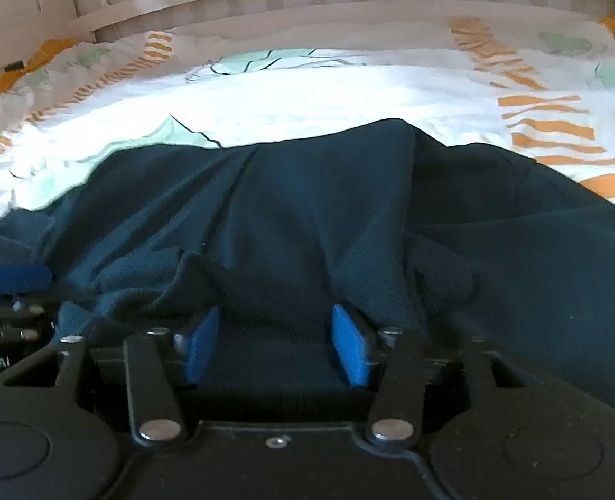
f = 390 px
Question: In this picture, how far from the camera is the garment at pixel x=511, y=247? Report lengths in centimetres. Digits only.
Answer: 16.7

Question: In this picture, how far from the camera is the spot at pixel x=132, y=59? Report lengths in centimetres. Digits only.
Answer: 92.4

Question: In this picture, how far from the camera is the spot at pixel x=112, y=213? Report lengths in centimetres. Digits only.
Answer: 21.5

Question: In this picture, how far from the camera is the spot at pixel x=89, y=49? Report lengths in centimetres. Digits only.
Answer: 97.6

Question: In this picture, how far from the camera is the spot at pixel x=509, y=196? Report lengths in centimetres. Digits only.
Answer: 19.4

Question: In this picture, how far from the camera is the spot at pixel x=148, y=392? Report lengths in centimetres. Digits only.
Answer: 6.5

